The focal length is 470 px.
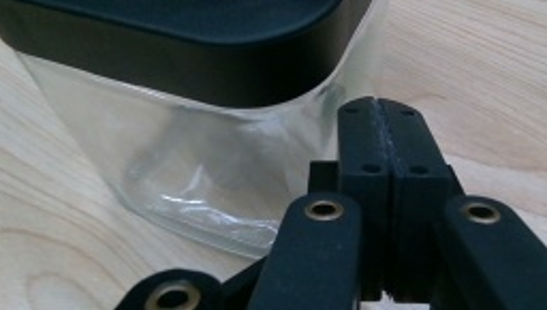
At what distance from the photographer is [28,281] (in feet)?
0.47

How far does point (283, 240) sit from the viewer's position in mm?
67

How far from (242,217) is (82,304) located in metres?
0.05

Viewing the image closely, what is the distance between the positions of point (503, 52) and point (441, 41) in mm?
26

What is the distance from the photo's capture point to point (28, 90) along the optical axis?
19.3 centimetres

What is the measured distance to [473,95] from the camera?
0.17 meters

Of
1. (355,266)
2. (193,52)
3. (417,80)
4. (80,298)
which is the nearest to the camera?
(355,266)

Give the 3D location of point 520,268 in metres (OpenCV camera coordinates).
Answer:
(0.032, 0.015, 0.057)

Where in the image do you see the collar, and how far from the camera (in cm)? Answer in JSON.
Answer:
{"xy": [208, 39], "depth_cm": 8.7}

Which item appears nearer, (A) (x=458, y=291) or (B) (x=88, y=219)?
(A) (x=458, y=291)

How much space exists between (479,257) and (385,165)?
0.03 meters

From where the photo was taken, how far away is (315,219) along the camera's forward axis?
7.2 centimetres

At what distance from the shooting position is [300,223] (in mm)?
71

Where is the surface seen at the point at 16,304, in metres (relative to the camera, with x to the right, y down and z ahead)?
(-0.070, 0.041, 0.141)

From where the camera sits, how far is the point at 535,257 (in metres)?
0.06

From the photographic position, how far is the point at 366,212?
80 mm

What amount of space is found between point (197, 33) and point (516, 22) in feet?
0.53

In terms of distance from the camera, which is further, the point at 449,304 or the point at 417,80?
the point at 417,80
